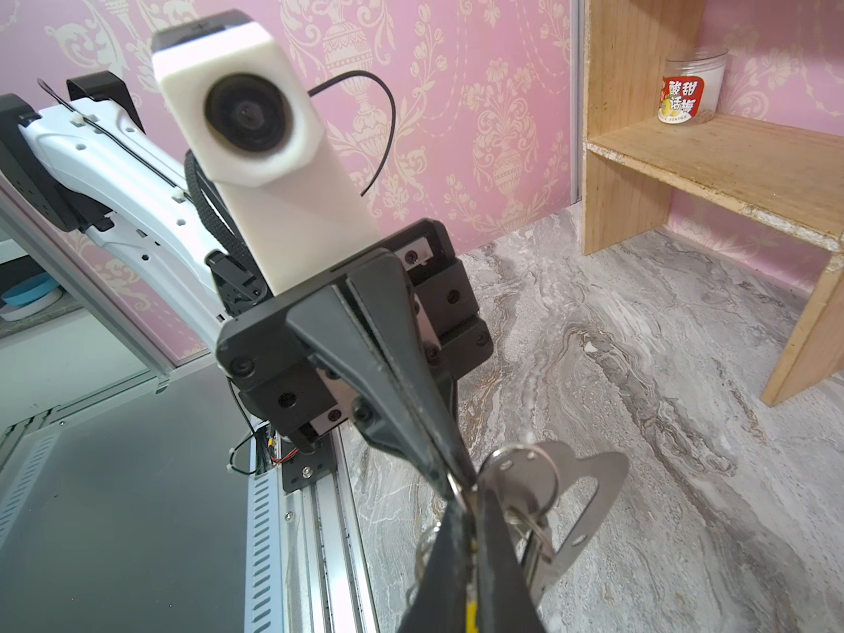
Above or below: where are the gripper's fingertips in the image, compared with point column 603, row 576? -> Above.
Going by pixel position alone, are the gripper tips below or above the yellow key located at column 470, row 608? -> Above.
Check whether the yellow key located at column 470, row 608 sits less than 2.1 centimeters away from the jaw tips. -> No.
